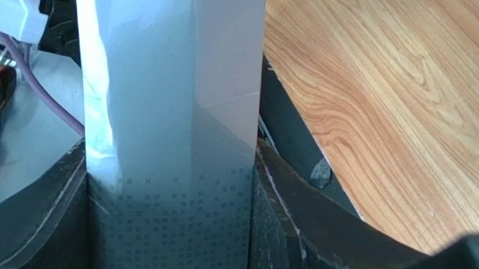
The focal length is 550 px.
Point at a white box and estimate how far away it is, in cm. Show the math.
Location: (176, 8)
Edges: (83, 72), (260, 72)
Span in the image = 260 - 83 = 177 px
Real span ≈ 3.3 cm
Depth = focal length * real span / span in the image = 550 * 3.3 / 177 = 10.3 cm
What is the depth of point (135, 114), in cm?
10.5
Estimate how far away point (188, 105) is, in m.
0.105
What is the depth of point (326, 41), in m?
0.408
